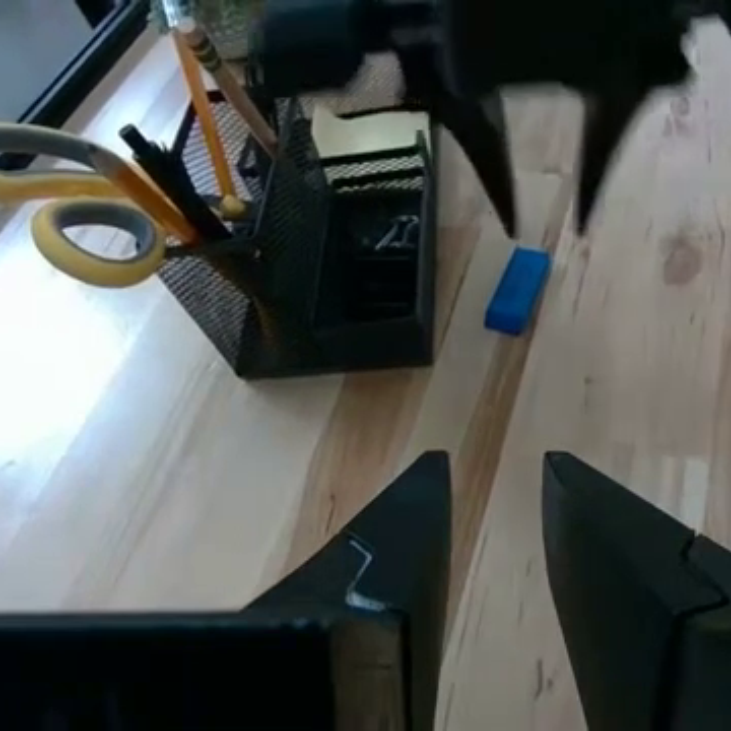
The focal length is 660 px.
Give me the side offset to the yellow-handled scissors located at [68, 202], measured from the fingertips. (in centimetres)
13.9 centimetres left
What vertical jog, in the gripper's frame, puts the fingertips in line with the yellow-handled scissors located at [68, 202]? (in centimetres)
3.4 centimetres up
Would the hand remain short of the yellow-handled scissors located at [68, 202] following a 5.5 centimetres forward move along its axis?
yes
